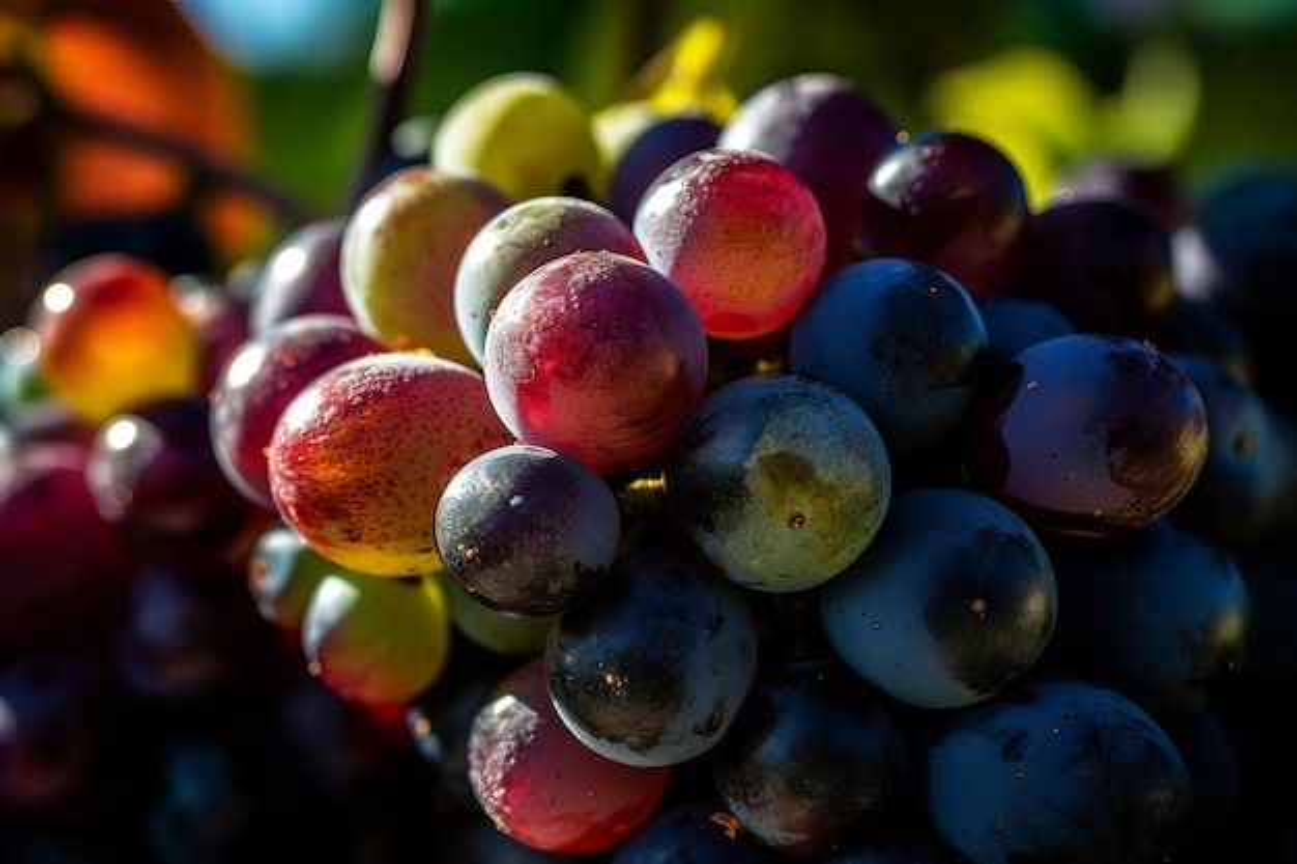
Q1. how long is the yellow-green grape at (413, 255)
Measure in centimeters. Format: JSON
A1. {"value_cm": 1.5}

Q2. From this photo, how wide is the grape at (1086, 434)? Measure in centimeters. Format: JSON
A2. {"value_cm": 1.5}

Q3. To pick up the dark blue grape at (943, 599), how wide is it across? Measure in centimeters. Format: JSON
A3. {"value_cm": 1.7}

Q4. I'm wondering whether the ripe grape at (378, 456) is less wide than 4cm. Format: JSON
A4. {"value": true}

